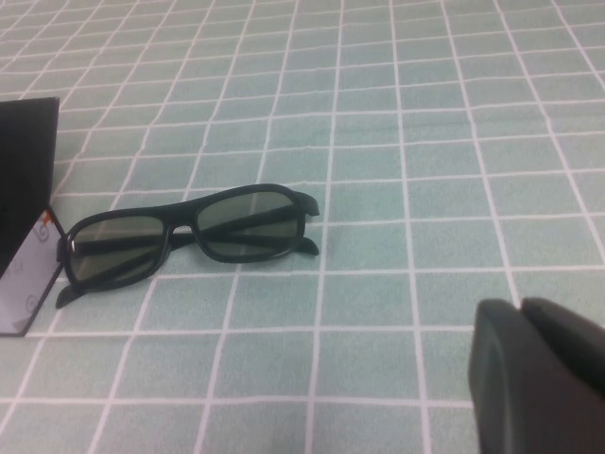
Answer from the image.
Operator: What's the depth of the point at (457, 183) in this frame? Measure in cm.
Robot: 37.2 centimeters.
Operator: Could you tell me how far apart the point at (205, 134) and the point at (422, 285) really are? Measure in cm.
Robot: Approximately 23.0 centimeters.
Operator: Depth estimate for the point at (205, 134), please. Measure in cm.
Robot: About 45.6 centimeters from the camera.
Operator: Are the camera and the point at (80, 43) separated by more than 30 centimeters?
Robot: yes
